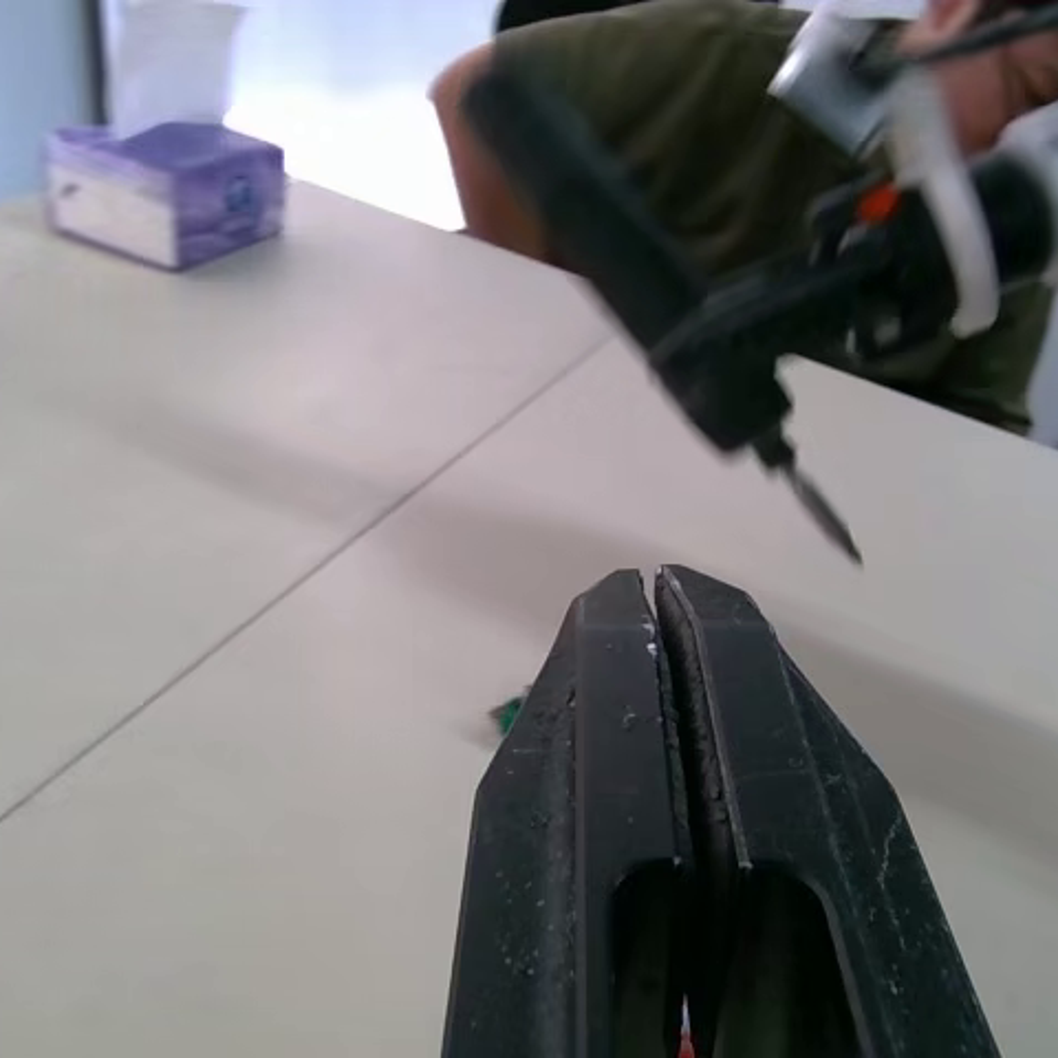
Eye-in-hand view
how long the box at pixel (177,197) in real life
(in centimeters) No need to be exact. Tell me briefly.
The object referred to as the box at pixel (177,197) is roughly 17 centimeters long.

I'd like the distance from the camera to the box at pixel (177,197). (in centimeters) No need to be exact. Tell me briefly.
The depth of the box at pixel (177,197) is 59 centimeters.

